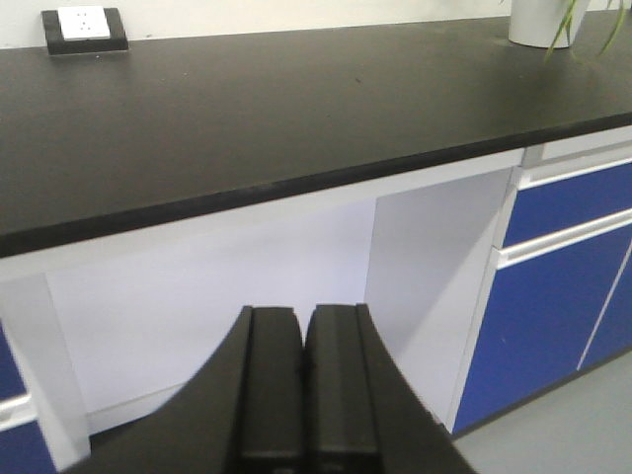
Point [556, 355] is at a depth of 1104 millimeters.
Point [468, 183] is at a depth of 826 millimeters.
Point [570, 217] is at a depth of 849 millimeters.
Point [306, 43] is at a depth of 1096 millimeters.
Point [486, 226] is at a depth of 814 millimeters.
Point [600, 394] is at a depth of 1257 millimeters.
